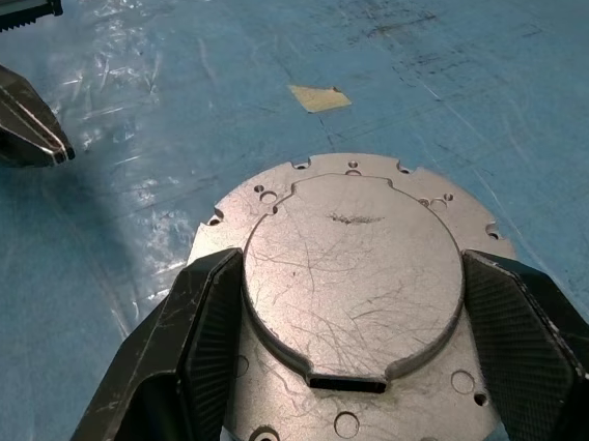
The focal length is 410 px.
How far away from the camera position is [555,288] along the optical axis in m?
0.07

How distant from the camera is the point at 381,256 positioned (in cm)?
9.8

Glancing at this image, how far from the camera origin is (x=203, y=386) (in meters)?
0.07

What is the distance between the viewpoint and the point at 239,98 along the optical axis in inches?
8.87

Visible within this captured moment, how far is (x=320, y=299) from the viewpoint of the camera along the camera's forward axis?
0.09 metres

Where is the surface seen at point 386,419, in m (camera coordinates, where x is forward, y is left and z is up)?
(0.081, -0.018, -0.040)

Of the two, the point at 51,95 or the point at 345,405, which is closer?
the point at 345,405

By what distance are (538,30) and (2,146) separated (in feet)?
1.03

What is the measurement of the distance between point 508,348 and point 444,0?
0.30 metres

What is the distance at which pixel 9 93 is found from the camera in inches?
5.75

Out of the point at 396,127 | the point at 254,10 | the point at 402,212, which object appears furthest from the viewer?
the point at 254,10

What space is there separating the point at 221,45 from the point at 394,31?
0.12 m

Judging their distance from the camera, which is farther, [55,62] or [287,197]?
[55,62]

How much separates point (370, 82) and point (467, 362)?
0.18 m

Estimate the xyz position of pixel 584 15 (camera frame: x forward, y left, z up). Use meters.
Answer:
(0.283, -0.206, 0.146)

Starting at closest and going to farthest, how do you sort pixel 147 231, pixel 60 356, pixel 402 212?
pixel 402 212 < pixel 60 356 < pixel 147 231

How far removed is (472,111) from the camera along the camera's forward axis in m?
0.22

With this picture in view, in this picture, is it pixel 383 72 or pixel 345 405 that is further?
pixel 383 72

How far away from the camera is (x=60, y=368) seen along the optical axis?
0.14 meters

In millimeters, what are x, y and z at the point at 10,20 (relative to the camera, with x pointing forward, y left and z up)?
(171, 118, 84)

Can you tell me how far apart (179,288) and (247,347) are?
0.02m

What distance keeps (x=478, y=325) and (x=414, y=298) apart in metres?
0.02

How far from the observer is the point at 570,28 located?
271mm
